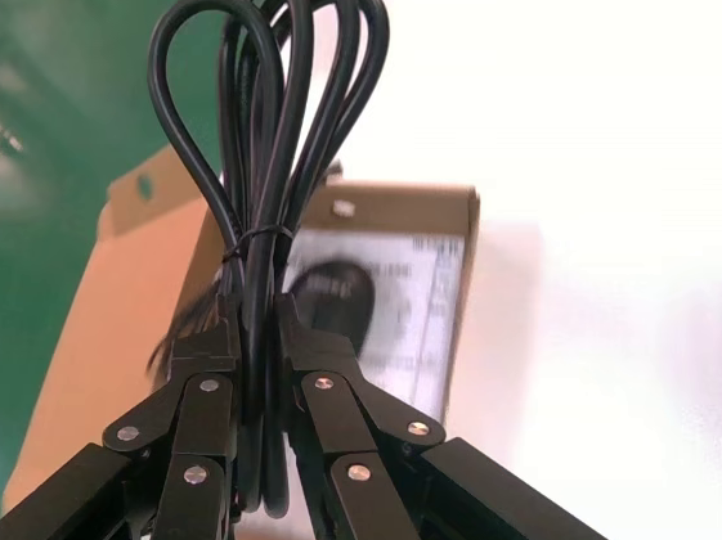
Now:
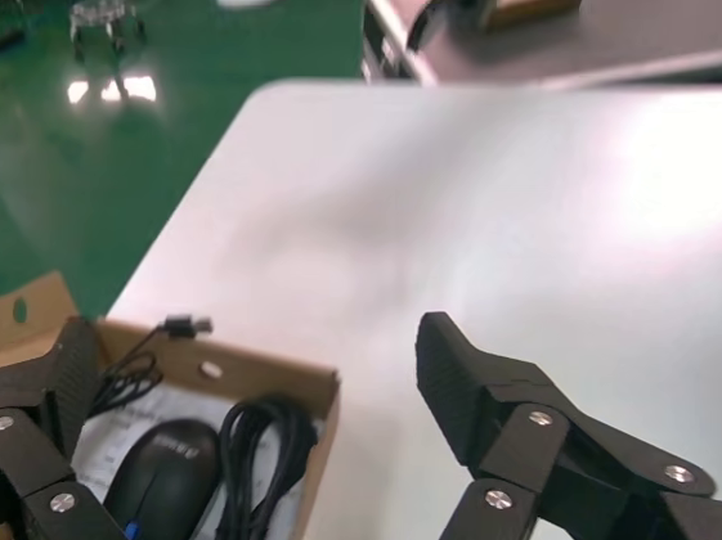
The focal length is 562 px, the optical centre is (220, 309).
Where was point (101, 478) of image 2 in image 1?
hidden
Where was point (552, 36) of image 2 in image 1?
out of view
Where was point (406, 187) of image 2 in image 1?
out of view
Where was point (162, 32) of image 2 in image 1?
out of view
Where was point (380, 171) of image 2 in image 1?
out of view
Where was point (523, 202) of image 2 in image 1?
out of view
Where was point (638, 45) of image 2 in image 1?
out of view
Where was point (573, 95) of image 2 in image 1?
out of view
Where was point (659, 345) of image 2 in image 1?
out of view
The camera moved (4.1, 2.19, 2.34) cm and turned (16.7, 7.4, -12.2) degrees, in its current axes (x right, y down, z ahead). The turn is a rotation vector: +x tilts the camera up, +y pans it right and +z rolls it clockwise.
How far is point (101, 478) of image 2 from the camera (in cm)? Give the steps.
Match in image 1: hidden, so can't triangulate
Depth: about 38.2 cm
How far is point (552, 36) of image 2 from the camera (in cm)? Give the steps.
Match in image 1: out of view, so can't triangulate
Depth: about 114.9 cm
